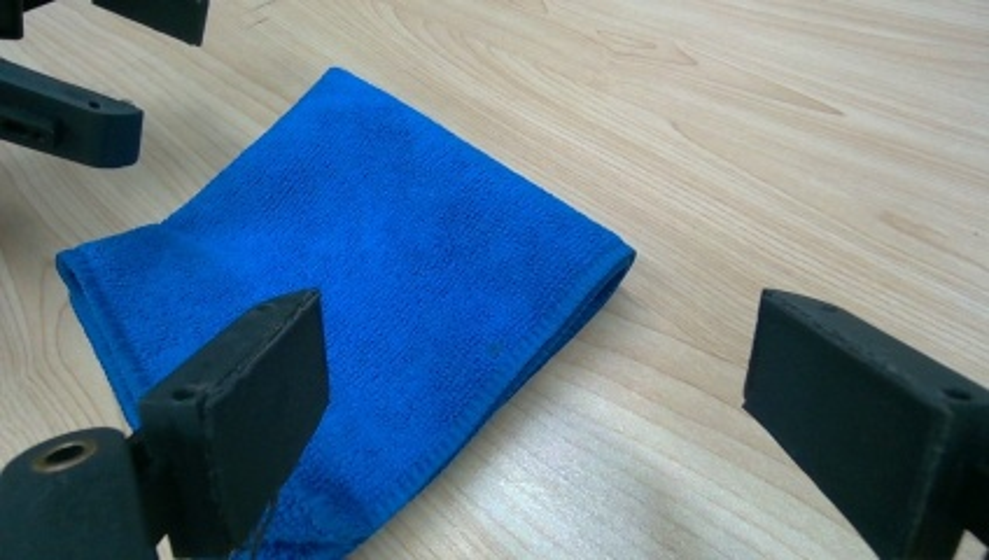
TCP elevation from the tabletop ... 5.5 cm.
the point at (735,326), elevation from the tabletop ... 0.0 cm.
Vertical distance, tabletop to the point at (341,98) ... 3.8 cm.
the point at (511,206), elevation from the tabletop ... 3.0 cm.
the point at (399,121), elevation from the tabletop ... 3.7 cm.
